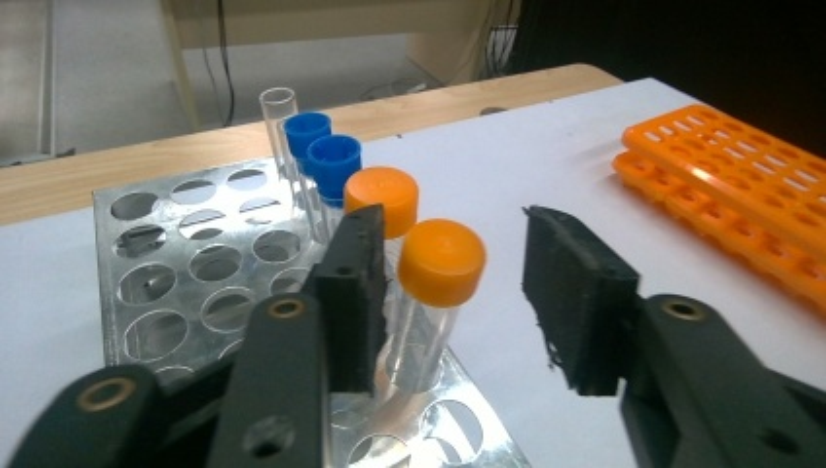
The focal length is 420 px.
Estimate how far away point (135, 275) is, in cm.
15.2
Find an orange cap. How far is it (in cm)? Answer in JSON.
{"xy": [376, 186], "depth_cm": 10.4}
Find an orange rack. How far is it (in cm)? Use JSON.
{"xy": [739, 182], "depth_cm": 30.4}
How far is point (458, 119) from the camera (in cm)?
46.0
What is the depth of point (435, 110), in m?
0.473
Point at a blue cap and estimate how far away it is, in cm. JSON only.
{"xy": [334, 151], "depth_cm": 13.5}
